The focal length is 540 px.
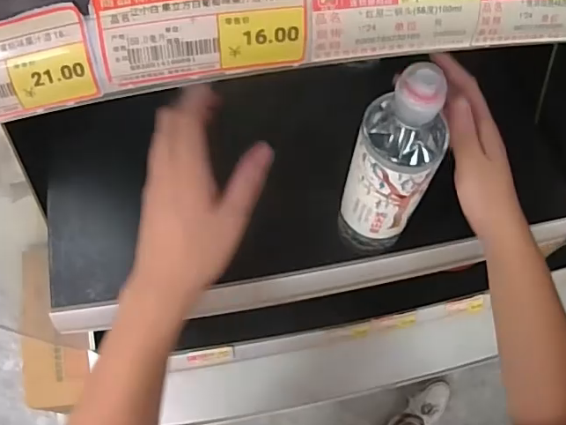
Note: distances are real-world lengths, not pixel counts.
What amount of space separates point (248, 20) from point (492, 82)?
0.487 m

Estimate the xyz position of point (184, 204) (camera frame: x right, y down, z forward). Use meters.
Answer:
(-0.071, -0.006, 0.385)

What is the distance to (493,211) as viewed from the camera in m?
0.416

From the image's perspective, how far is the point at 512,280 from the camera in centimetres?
41.4

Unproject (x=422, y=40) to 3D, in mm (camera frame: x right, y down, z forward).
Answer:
(51, -63, 187)

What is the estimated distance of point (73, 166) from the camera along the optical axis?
0.534 meters

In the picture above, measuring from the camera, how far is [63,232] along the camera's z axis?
0.517 m

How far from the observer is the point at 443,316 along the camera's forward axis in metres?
0.810

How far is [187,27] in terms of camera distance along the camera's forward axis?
0.544 feet

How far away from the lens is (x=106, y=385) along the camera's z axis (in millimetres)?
374

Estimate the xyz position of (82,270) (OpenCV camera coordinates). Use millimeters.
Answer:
(-194, 57, 498)

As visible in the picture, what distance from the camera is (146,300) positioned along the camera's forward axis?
37.8 cm

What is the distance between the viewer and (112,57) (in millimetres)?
166
